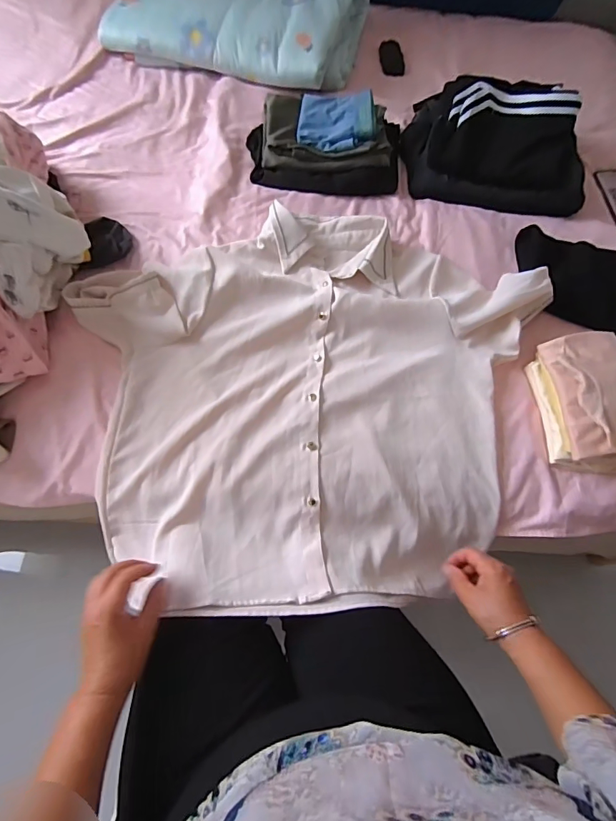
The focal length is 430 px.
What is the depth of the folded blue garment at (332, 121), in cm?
81.0
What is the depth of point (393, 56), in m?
1.036
